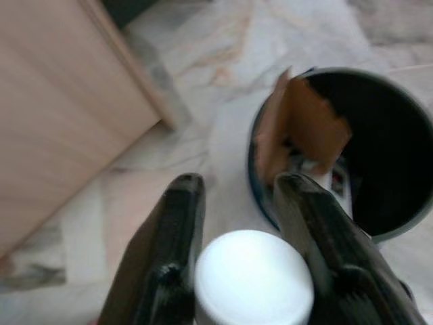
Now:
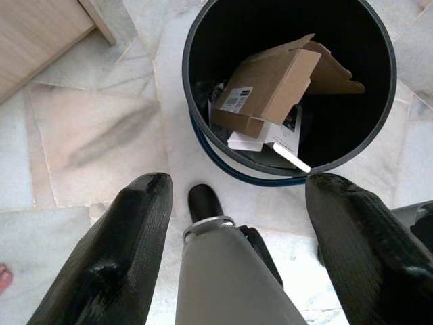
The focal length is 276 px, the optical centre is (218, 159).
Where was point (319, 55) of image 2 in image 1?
moved
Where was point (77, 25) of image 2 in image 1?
[149, 120]
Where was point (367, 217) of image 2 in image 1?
on the gripper
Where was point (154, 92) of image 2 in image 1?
[210, 167]
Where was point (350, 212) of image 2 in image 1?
on the gripper
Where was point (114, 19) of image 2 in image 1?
[173, 110]
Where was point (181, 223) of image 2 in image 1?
hidden
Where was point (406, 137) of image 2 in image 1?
out of view
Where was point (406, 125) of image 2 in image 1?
out of view
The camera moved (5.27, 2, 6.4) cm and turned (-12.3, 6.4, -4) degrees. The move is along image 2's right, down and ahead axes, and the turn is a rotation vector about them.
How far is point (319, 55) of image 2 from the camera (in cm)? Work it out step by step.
Same point in image 1: it moved, so can't triangulate
Estimated depth ~ 36.4 cm
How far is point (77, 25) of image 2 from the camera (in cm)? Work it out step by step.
Same point in image 1: (149, 120)
Lens distortion: small
Without the rotation = (149, 120) rotated by (12.3, -6.4, 4) degrees = (115, 48)
Parallax in x = 115 - 77 = 38 px
Pixels from centre = 115 - 218 = -103 px
Depth = (focal length * move right - pixels from centre * move ahead) / parallax = (276 * 5.27 - (-103) * 6.4) / 38 = (1454.52 - (-659.2)) / 38 = 2113.72 / 38 = 55.6 cm
